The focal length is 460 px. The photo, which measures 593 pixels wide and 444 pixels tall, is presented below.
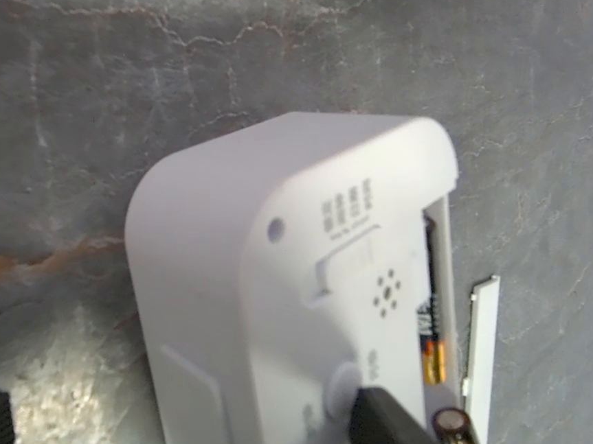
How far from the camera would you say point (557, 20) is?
1.009 feet

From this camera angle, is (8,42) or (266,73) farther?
(266,73)

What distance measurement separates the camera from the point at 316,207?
0.294ft

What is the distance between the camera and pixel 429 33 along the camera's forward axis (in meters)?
0.205

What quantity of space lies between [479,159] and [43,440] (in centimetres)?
22.3

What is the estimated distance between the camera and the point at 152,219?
99 mm

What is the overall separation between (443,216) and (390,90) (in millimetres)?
76

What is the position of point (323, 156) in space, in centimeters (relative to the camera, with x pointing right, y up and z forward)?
(0.4, 1.2, 9.3)

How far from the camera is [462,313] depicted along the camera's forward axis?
10.34 inches

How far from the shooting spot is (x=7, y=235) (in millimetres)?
89

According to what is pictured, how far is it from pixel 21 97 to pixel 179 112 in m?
0.042

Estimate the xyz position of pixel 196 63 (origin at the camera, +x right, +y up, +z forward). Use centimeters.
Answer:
(-2.6, 4.0, 11.9)

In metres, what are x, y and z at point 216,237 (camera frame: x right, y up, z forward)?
(-0.015, -0.002, 0.083)

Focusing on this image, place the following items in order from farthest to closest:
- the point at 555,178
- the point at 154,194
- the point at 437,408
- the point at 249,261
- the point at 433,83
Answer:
the point at 555,178
the point at 433,83
the point at 437,408
the point at 154,194
the point at 249,261

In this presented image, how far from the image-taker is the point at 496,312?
11.29 inches

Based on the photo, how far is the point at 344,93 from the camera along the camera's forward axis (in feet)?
0.553

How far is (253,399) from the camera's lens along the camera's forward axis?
3.42 inches

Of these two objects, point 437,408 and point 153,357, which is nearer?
point 153,357

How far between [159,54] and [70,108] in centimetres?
2.8

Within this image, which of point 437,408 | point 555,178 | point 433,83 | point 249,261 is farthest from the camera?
point 555,178

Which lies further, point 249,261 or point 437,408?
point 437,408

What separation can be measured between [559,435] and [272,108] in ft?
1.200

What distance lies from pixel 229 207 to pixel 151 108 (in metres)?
0.044
